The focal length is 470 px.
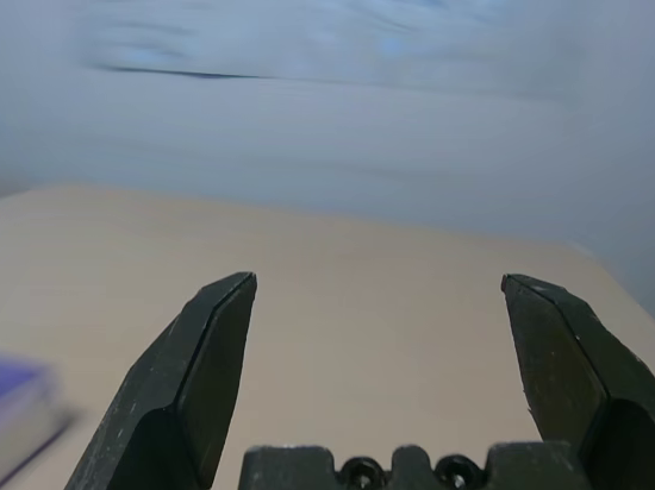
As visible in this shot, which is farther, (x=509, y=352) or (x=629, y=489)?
(x=509, y=352)

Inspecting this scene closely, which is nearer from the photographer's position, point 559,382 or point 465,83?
point 559,382

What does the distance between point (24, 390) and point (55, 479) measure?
6.7 cm

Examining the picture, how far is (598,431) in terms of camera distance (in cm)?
7.9

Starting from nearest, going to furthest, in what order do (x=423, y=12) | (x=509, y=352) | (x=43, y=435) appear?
(x=43, y=435)
(x=509, y=352)
(x=423, y=12)

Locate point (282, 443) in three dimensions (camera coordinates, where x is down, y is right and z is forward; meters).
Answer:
(0.162, -0.036, 0.381)

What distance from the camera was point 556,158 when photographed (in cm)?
128.8

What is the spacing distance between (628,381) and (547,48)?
135.1 centimetres

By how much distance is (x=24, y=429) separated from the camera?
1.102 feet

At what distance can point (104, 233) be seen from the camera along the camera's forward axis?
807 mm

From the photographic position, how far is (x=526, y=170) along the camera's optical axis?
131.5 centimetres

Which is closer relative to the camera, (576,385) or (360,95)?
(576,385)

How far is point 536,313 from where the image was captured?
0.346 feet

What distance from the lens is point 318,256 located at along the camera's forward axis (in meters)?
0.794

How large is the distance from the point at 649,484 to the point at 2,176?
6.559 feet

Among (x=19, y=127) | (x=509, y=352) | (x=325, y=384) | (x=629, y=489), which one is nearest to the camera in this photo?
(x=629, y=489)

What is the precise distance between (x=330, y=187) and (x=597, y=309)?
88.6 cm

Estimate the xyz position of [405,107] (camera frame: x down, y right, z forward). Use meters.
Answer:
(-0.388, 0.222, 1.320)

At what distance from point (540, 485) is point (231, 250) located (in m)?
0.749

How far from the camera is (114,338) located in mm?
503

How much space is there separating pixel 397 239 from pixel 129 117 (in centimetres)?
102.8

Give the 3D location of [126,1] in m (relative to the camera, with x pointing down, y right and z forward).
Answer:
(-0.710, -0.584, 1.359)

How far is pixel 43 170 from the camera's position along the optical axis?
5.266ft
